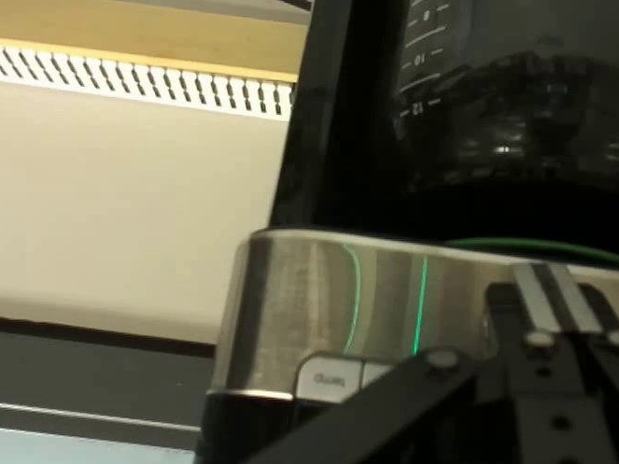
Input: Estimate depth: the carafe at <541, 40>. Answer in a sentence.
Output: The carafe at <541, 40> lies at roughly 0.229 m from the camera.
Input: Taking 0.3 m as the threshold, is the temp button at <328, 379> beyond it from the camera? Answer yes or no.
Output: No.
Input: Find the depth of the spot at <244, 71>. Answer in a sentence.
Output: The distance between the lens and the spot at <244, 71> is 0.541 m.
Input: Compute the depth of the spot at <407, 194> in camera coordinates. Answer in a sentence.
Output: The distance from the camera to the spot at <407, 194> comes out to 0.244 m.
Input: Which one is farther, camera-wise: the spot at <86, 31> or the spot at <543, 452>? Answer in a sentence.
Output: Of the spot at <86, 31> and the spot at <543, 452>, the one farther from the camera is the spot at <86, 31>.
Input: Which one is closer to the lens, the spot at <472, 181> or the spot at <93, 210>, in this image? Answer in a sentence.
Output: From the camera's viewpoint, the closer of the spot at <472, 181> and the spot at <93, 210> is the spot at <472, 181>.
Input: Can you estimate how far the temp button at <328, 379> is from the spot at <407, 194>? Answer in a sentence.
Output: Taking depth into account, the spot at <407, 194> and the temp button at <328, 379> are 0.090 m apart.
